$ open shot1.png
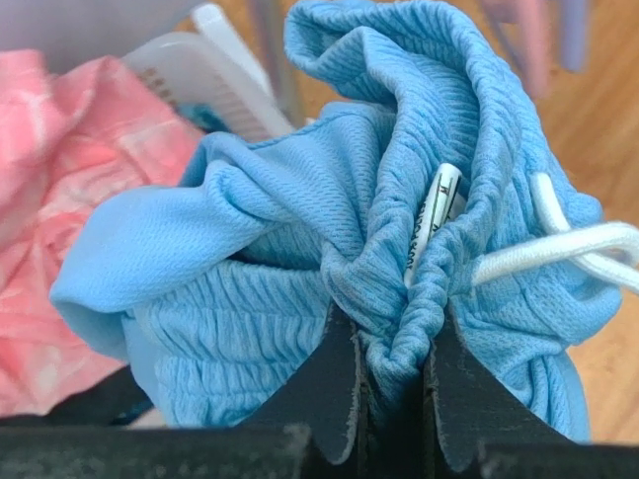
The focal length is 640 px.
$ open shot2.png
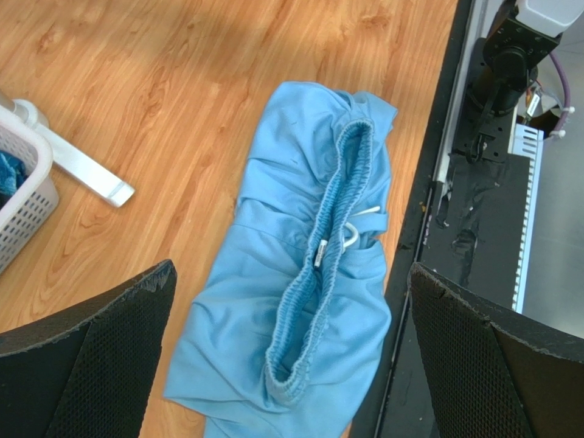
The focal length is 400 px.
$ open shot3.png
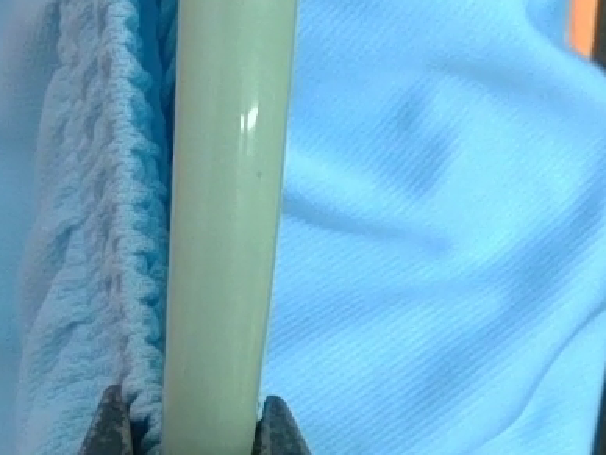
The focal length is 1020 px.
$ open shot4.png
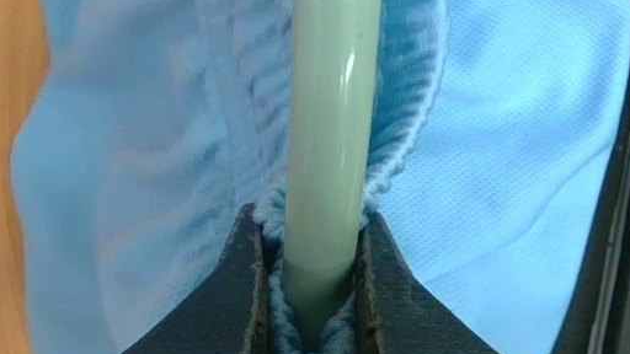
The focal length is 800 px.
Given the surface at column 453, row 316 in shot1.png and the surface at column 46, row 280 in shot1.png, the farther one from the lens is the surface at column 46, row 280 in shot1.png.
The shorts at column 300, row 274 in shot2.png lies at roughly 15.8 inches from the camera.
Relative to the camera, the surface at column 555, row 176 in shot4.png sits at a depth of 11.0 inches.
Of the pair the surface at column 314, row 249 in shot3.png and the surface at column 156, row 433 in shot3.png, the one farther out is the surface at column 314, row 249 in shot3.png.
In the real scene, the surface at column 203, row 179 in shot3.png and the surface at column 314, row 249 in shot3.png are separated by 6.6 inches, point to point.
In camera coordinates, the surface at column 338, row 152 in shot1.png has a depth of 5.5 inches.
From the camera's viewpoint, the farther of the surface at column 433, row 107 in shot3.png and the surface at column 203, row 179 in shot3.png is the surface at column 433, row 107 in shot3.png.
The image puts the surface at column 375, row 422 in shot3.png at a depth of 10.2 inches.
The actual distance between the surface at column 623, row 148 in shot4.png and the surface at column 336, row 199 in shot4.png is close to 9.1 inches.
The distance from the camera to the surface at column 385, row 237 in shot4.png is 5.1 inches.
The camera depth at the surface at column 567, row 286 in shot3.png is 11.1 inches.
